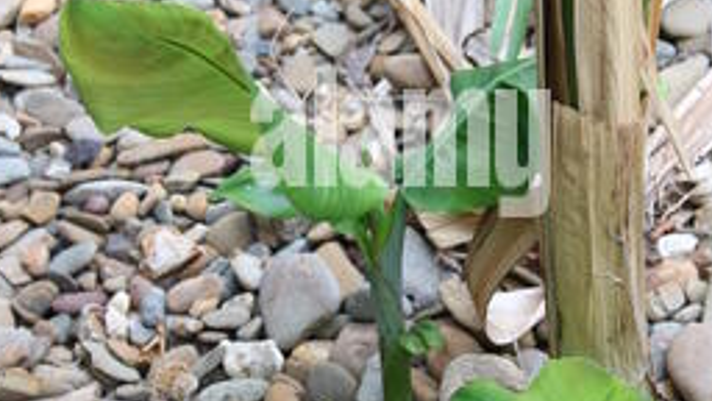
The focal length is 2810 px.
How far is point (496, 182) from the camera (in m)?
1.567
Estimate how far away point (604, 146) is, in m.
1.500
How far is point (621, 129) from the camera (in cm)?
149.6
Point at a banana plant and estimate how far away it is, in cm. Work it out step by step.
Pixel: (287, 154)
Edge pixels: (59, 26), (476, 210)
Span in pixels = √((476 - 59)² + (210 - 26)²) = 456 px
Actual span ≈ 24.2 cm
Depth = focal length × actual span / span in pixels = 2810 × 24.2 / 456 = 149.1 cm
